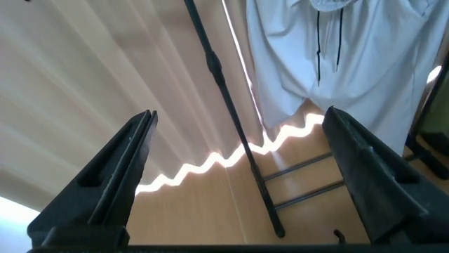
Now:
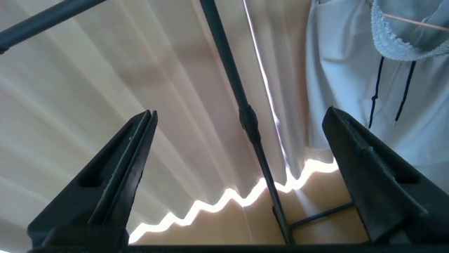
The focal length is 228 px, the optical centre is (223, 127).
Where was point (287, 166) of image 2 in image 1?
[264, 130]
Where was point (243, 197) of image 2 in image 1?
[226, 158]
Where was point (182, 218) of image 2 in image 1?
[172, 178]
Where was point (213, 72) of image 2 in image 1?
[193, 37]
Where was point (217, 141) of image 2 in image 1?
[200, 103]
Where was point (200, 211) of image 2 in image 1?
[189, 173]
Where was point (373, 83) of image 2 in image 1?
[315, 40]
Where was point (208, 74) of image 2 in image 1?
[189, 39]
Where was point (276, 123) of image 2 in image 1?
[250, 85]
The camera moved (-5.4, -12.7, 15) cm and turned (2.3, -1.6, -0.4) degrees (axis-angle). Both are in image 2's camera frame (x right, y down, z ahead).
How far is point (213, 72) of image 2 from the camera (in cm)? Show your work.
Same point in image 1: (193, 37)
Lens distortion: small
With the camera's turn undone = (193, 37) rotated by (-2.3, 1.6, 0.4) degrees = (200, 48)
Disparity in y = 48 - 72 = -24 px
Pixels from centre = 48 - 127 = -79 px
Depth = (focal length * move down - pixels from centre * move ahead) / disparity = (228 * (-12.7) - (-79) * 15) / (-24) = (-2895.6 - (-1185)) / (-24) = -1710.6 / (-24) = 71.3 cm
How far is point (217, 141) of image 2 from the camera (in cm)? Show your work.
Same point in image 1: (200, 103)
Lens distortion: small
With the camera's turn undone = (200, 103) rotated by (-2.3, 1.6, 0.4) degrees = (207, 112)
Disparity in y = 112 - 141 = -29 px
Pixels from centre = 112 - 127 = -15 px
Depth = (focal length * move down - pixels from centre * move ahead) / disparity = (228 * (-12.7) - (-15) * 15) / (-29) = (-2895.6 - (-225)) / (-29) = -2670.6 / (-29) = 92.1 cm
